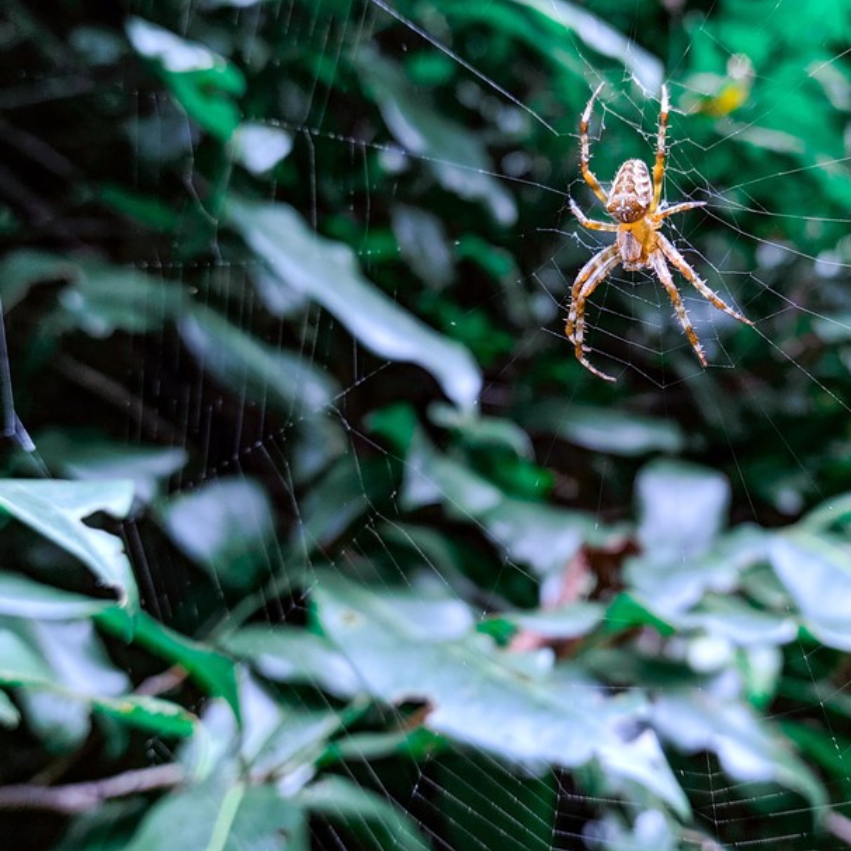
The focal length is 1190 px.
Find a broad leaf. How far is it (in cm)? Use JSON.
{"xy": [353, 297], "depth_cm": 21.1}
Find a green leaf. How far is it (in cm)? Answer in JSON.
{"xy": [482, 687], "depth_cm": 19.1}
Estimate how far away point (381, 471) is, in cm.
24.8
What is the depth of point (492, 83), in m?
0.268
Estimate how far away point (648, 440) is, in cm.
24.8
